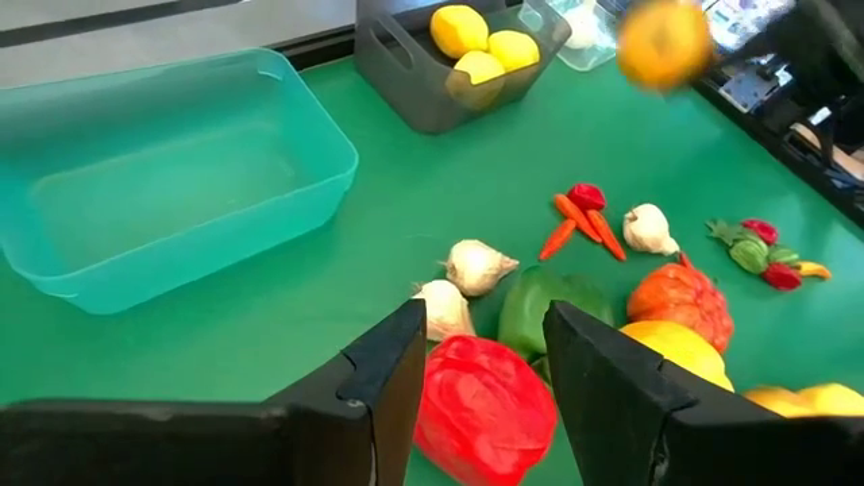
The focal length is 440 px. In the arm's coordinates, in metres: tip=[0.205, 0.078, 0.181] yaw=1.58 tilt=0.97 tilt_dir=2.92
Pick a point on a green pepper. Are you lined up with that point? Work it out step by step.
Green pepper: pixel (542, 288)
Where the gripper would land if lowered straight down: (351, 446)
Gap right in the picture ~ 0.107 m
Gap up in the picture ~ 0.093 m
Picture right, in the arm's axes = (cos(yaw), sin(yaw)) = (cos(1.58), sin(1.58)) = (-0.009, 1.000)
Picture up, in the arm's axes = (-sin(yaw), cos(yaw)) = (-1.000, -0.009)
Move = gap right * picture right + gap up * picture up = 0.107 * (-0.009, 1.000) + 0.093 * (-1.000, -0.009) = (-0.094, 0.106) m
New position = tip + move = (0.205, 0.078) + (-0.094, 0.106) = (0.111, 0.184) m
Distance to move = sqrt((-0.094)**2 + 0.106**2) = 0.142 m
Lined up (within 0.02 m)? 0.142 >= 0.02, so no
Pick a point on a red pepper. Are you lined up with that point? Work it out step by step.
Red pepper: pixel (586, 196)
Where the gripper would land if lowered straight down: (351, 446)
Gap right in the picture ~ 0.194 m
Gap up in the picture ~ 0.223 m
Picture right, in the arm's axes = (cos(yaw), sin(yaw)) = (cos(1.58), sin(1.58)) = (-0.009, 1.000)
Picture up, in the arm's axes = (-sin(yaw), cos(yaw)) = (-1.000, -0.009)
Move = gap right * picture right + gap up * picture up = 0.194 * (-0.009, 1.000) + 0.223 * (-1.000, -0.009) = (-0.225, 0.192) m
New position = tip + move = (0.205, 0.078) + (-0.225, 0.192) = (-0.020, 0.270) m
Distance to move = sqrt((-0.225)**2 + 0.192**2) = 0.296 m
Lined up (within 0.02 m)? 0.296 >= 0.02, so no
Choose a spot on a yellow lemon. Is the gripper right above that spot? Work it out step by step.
Yellow lemon: pixel (515, 47)
Where the gripper would land if lowered straight down: (351, 446)
Gap right in the picture ~ 0.117 m
Gap up in the picture ~ 0.375 m
Picture right, in the arm's axes = (cos(yaw), sin(yaw)) = (cos(1.58), sin(1.58)) = (-0.009, 1.000)
Picture up, in the arm's axes = (-sin(yaw), cos(yaw)) = (-1.000, -0.009)
Move = gap right * picture right + gap up * picture up = 0.117 * (-0.009, 1.000) + 0.375 * (-1.000, -0.009) = (-0.376, 0.114) m
New position = tip + move = (0.205, 0.078) + (-0.376, 0.114) = (-0.171, 0.192) m
Distance to move = sqrt((-0.376)**2 + 0.114**2) = 0.393 m
Lined up (within 0.02 m)? 0.393 >= 0.02, so no
